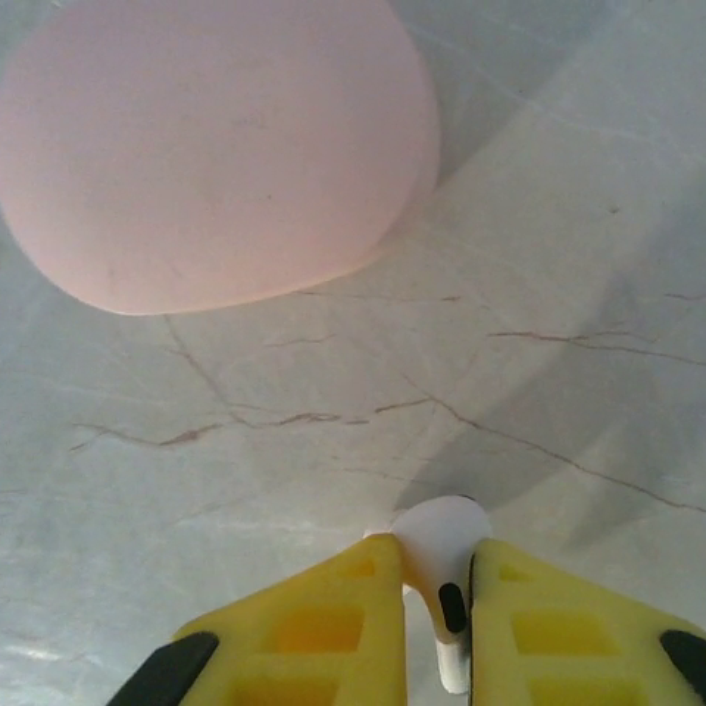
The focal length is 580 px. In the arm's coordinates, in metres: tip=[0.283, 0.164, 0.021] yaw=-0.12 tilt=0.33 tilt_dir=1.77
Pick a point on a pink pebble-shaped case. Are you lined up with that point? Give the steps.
Pink pebble-shaped case: at (209, 147)
Where the gripper would land: (439, 569)
Gap right in the image ≈ -0.025 m
Gap up in the image ≈ 0.063 m
Image right, in the arm's axes = (cos(yaw), sin(yaw)) = (cos(-0.12), sin(-0.12)) = (0.993, -0.120)
Image up, in the arm's axes = (-sin(yaw), cos(yaw)) = (0.120, 0.993)
Move = gap right × image right + gap up × image up = -0.025 × (0.993, -0.120) + 0.063 × (0.120, 0.993) = (-0.017, 0.066) m
Target = tip + move = (0.283, 0.164) + (-0.017, 0.066) = (0.266, 0.230) m
Length of the move = √((-0.017)² + 0.066²) = 0.068 m
Lined up (within 0.02 m)? 0.068 ≥ 0.02, so no
